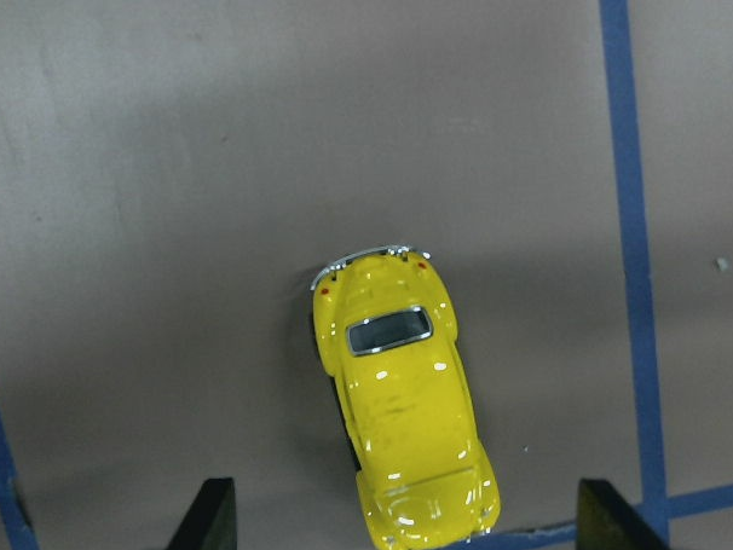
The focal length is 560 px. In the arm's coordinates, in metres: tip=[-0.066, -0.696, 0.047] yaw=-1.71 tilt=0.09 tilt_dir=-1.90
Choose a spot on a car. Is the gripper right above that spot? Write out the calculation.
Car: at (382, 311)
Where the gripper would land: (392, 468)
Error right in the image ~ -0.002 m
Error up in the image ~ 0.050 m
Image right, in the arm's axes = (cos(yaw), sin(yaw)) = (cos(-1.71), sin(-1.71)) = (-0.139, -0.990)
Image up, in the arm's axes = (-sin(yaw), cos(yaw)) = (0.990, -0.139)
Move = error right * image right + error up * image up = -0.002 * (-0.139, -0.990) + 0.050 * (0.990, -0.139) = (0.050, -0.005) m
Target = tip + move = (-0.066, -0.696) + (0.050, -0.005) = (-0.016, -0.701) m
Length of the move = sqrt(0.050**2 + (-0.005)**2) = 0.050 m
Lined up (within 0.02 m)? 0.050 >= 0.02, so no
